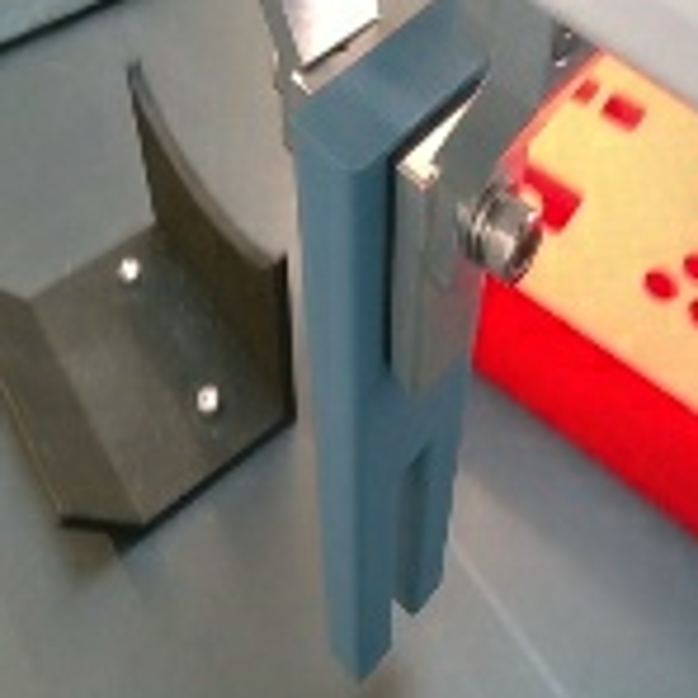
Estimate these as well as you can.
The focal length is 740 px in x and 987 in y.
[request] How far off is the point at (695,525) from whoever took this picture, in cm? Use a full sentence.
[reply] In camera coordinates, the point at (695,525) has a depth of 30.0 cm.
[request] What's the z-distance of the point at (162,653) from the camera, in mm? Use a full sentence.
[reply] Relative to the camera, the point at (162,653) sits at a depth of 276 mm.
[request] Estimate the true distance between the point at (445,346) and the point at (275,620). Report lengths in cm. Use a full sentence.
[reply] As the crow flies, the point at (445,346) to the point at (275,620) is 16.3 cm.
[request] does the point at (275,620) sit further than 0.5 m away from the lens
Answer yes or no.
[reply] No
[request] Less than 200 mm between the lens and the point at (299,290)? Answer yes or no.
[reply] No
